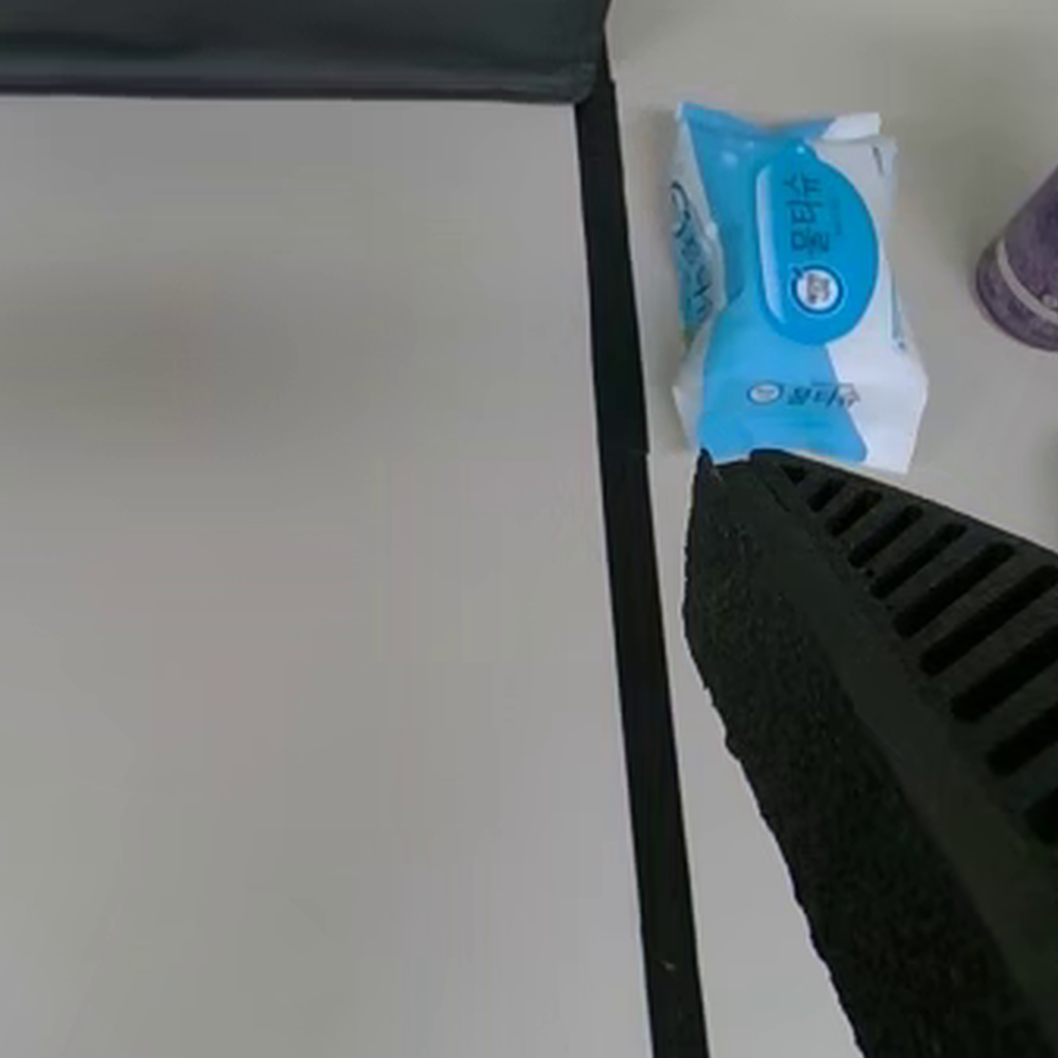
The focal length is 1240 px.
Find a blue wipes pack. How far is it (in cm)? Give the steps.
Location: (802, 356)
Endpoints: (681, 292), (894, 288)
Span in the image = √((894 − 681)² + (292 − 288)²) = 213 px
True span ≈ 7.8 cm
Depth = focal length × true span ÷ span in the image = 1240 × 7.8 ÷ 213 = 45.4 cm
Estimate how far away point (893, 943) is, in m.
0.074
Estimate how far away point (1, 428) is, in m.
0.471
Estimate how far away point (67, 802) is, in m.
0.413
